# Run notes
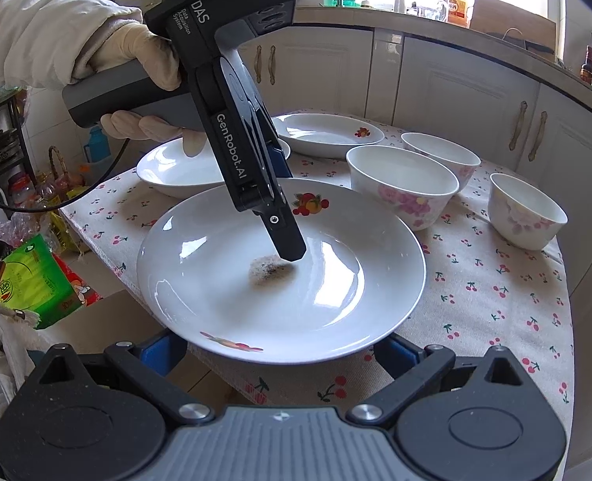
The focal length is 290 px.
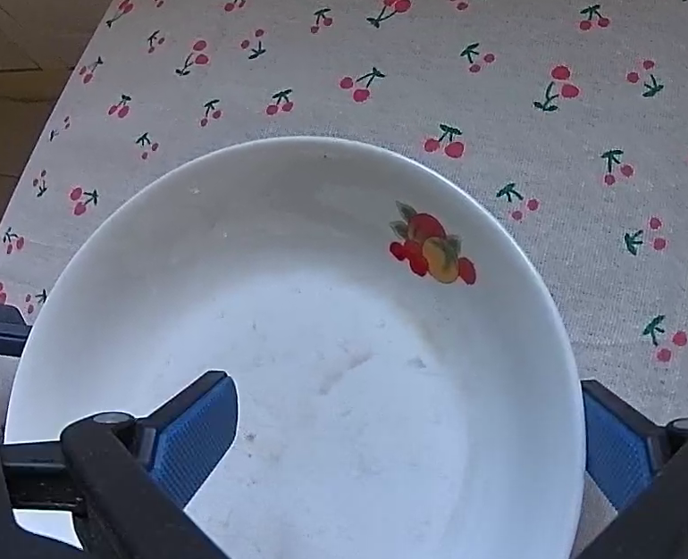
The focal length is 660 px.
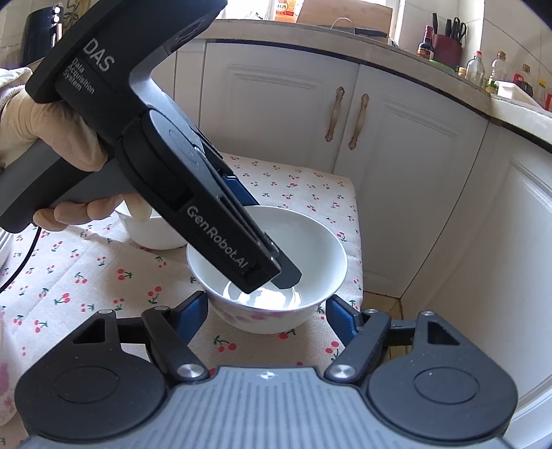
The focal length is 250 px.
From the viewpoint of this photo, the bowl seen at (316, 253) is 0.177 m away.
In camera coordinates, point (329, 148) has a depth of 0.609 m.
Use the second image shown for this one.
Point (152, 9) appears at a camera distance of 0.295 m.
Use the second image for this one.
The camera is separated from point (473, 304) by 0.155 m.
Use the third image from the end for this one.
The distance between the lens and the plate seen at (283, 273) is 0.182 m.
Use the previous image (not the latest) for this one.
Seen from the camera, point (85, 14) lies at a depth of 0.858 m.
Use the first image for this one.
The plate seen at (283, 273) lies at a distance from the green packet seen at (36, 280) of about 0.628 m.
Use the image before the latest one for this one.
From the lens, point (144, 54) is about 0.285 m away.
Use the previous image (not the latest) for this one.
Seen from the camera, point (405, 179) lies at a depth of 0.160 m.
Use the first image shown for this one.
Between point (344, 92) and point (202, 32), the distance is 0.781 m.
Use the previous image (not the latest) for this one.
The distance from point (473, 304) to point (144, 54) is 0.209 m.
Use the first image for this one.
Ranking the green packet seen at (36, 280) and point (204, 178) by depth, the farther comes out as the green packet seen at (36, 280).
